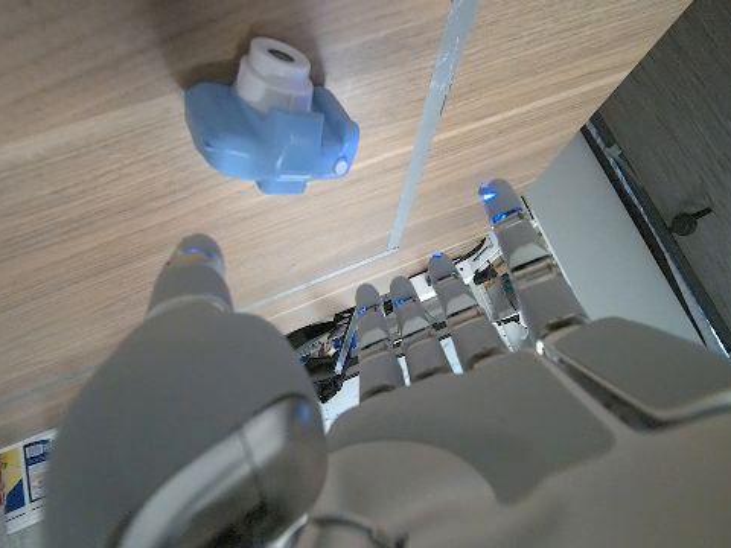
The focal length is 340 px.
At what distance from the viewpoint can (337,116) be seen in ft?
0.61

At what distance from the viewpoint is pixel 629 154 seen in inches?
61.87

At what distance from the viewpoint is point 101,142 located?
0.600 ft

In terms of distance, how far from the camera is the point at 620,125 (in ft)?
5.18

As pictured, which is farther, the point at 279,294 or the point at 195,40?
the point at 279,294

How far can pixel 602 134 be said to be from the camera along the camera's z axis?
1.69 metres

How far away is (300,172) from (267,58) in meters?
0.05

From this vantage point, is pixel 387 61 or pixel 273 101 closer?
pixel 273 101

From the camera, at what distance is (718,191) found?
1.27 meters

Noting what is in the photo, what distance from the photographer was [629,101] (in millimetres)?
1494

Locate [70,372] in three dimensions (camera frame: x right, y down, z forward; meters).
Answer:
(-0.403, 0.124, 0.454)

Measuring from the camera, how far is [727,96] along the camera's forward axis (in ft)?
3.83

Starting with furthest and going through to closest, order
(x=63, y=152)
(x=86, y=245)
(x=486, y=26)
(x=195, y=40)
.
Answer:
(x=86, y=245), (x=486, y=26), (x=63, y=152), (x=195, y=40)

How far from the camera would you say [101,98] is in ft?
0.54

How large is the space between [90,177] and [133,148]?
33 mm

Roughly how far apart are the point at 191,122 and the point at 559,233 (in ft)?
5.82

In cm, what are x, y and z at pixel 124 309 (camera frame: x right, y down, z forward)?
(-25.7, 3.6, 35.7)

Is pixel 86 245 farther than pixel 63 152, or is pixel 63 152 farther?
pixel 86 245

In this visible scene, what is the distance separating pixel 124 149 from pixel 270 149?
9.9 centimetres

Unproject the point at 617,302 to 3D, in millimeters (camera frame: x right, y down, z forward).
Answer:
(1151, 122, 1542)

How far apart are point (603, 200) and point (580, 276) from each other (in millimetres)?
398

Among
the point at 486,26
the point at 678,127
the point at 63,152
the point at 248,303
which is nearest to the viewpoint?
the point at 63,152

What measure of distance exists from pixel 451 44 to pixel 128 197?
0.23 m
